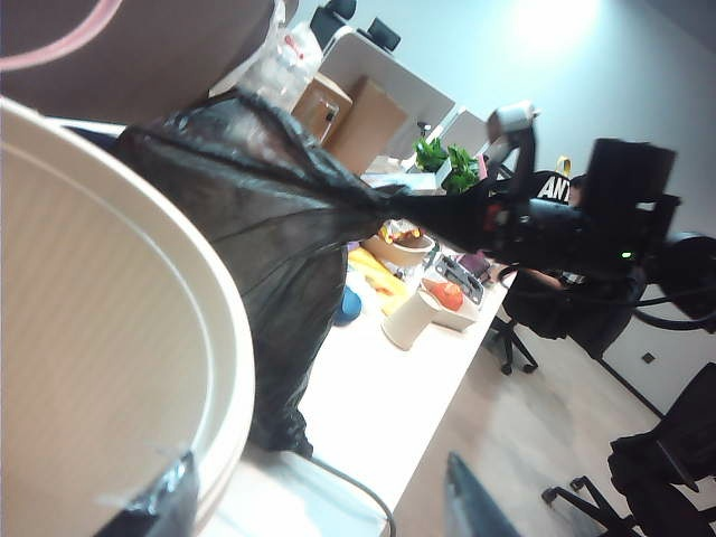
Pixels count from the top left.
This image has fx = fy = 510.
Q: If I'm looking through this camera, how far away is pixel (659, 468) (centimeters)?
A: Roughly 208.6 cm
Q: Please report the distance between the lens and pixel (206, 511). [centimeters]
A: Roughly 16.2 cm
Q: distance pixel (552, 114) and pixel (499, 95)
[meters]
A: Roughly 0.463 m
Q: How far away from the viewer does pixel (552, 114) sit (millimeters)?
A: Roughly 4234 mm
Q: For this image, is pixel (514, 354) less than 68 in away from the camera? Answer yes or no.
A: No
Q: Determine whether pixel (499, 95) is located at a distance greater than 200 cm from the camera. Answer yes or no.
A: Yes
